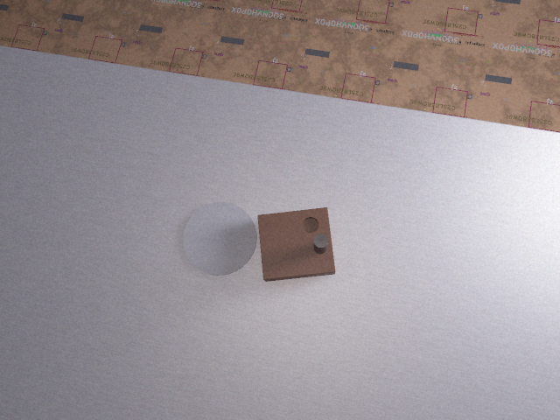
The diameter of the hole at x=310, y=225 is 0.02 meters.
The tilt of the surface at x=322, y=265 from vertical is 90°.
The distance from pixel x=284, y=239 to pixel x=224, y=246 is 0.08 meters.
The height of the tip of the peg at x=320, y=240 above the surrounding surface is 0.05 meters.
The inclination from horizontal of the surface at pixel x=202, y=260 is 0°.
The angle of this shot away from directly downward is 14°.
